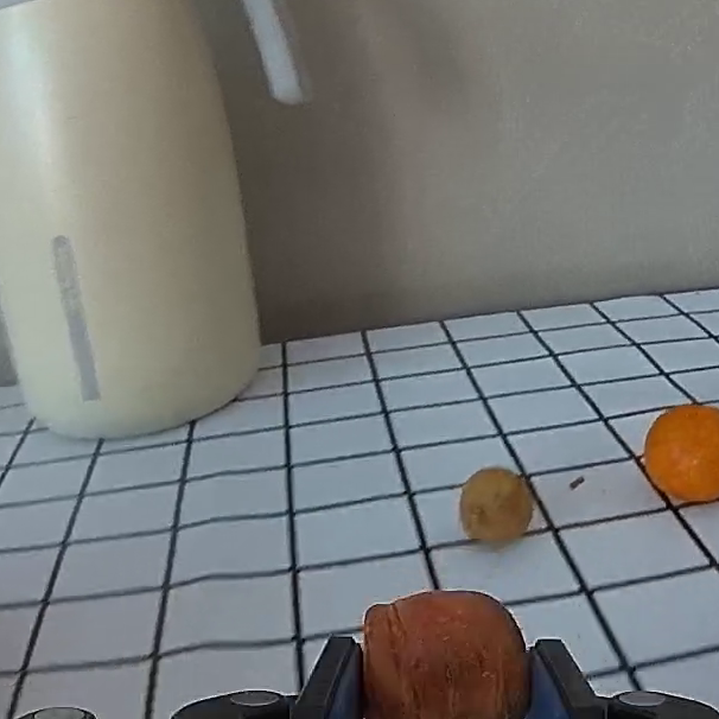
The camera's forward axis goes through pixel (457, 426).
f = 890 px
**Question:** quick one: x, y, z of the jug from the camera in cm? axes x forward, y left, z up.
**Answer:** (36.2, 14.7, 13.2)

